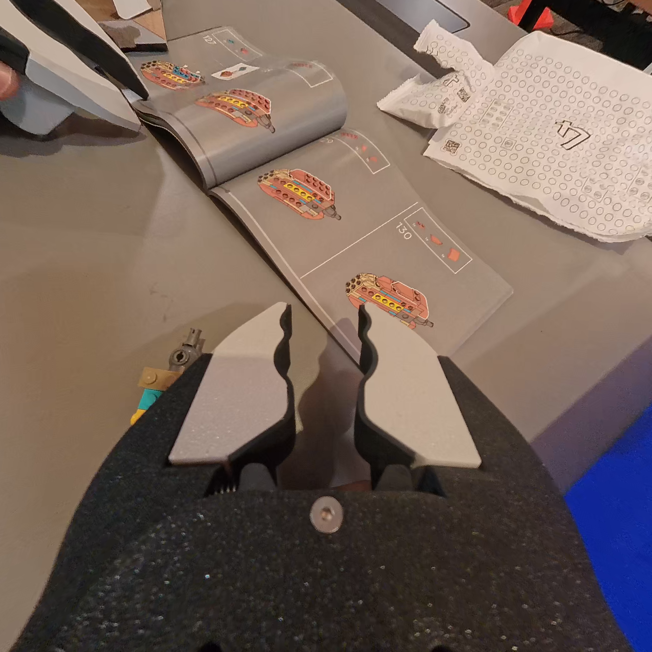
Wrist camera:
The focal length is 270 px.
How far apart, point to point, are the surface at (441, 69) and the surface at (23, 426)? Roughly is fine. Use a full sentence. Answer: Measured in 3D, the distance from the surface at (441, 69) to the surface at (23, 426) is 44 centimeters.
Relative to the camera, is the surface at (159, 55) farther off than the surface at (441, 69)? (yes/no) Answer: No
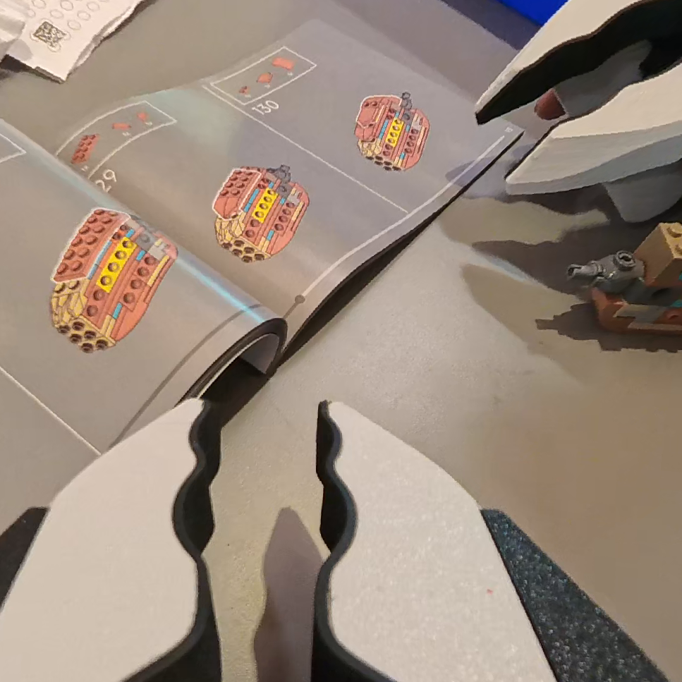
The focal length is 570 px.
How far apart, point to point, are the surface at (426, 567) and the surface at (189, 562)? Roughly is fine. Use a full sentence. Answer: Measured in 3D, the distance from the surface at (426, 567) to the surface at (189, 562) is 3 centimeters.
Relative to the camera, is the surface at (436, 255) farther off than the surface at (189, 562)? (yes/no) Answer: Yes
